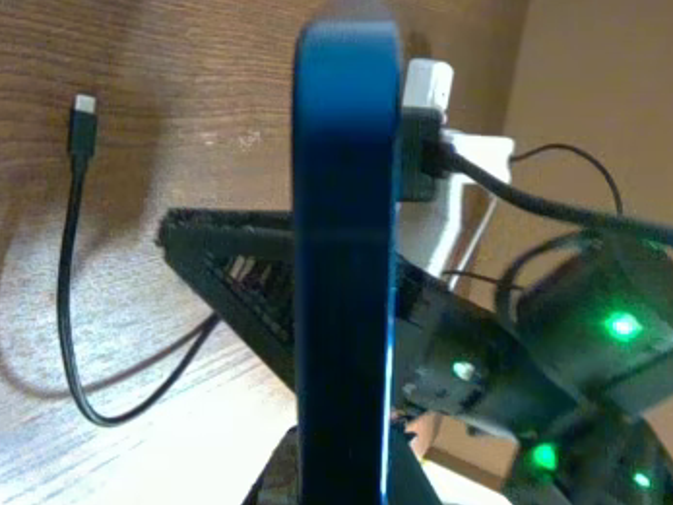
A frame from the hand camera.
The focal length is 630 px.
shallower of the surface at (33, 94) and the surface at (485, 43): surface at (33, 94)
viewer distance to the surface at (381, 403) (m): 0.064
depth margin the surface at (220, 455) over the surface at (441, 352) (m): 0.169
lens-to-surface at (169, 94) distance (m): 0.309
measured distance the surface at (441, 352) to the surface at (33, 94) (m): 0.195
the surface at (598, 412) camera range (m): 0.286
